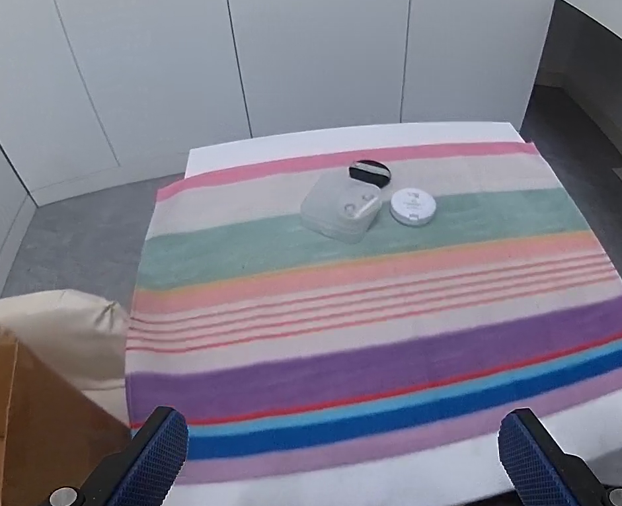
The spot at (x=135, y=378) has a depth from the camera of 36.8 centimeters.
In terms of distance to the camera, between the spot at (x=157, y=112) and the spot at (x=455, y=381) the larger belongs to the spot at (x=157, y=112).
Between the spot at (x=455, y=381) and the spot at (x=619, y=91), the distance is 168.7 centimeters.
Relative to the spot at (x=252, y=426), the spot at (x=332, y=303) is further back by 7.9 centimeters.
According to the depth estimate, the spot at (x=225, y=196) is 54.5 centimeters from the camera.
